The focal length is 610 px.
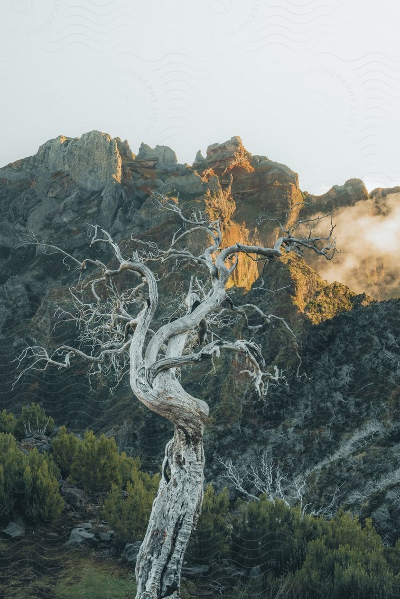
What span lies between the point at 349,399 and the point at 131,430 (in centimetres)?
926

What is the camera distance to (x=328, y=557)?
7.88m

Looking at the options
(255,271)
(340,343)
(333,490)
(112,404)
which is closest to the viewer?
(333,490)

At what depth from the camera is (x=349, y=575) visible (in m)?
7.35

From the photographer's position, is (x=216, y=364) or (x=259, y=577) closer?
(x=259, y=577)

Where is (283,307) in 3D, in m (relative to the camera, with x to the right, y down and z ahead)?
(3.54, 0.33, 26.30)

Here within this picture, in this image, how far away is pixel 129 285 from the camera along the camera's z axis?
114ft

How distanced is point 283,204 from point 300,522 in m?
41.7

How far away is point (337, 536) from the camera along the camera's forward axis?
29.3 feet

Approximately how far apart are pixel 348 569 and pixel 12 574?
14.1ft

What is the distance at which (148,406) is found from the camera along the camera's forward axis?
6.95 metres

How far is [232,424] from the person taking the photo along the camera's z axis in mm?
22701

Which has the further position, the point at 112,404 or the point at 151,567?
the point at 112,404

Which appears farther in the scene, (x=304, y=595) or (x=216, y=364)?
(x=216, y=364)

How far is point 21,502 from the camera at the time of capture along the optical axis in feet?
31.8

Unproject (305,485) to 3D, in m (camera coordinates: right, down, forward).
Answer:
(2.92, 5.18, 17.27)

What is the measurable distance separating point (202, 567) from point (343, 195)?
31.7 m

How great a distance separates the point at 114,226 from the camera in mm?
50034

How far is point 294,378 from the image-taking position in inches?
931

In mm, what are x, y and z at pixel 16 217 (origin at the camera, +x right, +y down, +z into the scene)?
(-16804, -7518, 55274)

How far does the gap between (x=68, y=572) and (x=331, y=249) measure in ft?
18.7

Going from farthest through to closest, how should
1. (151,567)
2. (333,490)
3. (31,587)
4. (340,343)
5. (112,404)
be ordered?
(112,404)
(340,343)
(333,490)
(31,587)
(151,567)

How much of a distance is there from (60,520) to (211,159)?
49456 mm
